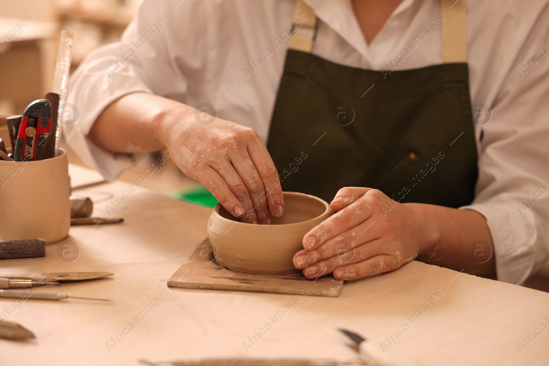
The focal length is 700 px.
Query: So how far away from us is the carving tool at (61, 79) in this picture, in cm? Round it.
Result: 87 cm.
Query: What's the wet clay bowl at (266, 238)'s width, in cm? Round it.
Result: 14 cm.
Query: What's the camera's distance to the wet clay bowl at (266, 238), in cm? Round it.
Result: 77 cm.
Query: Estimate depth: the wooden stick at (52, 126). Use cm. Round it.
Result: 84 cm.
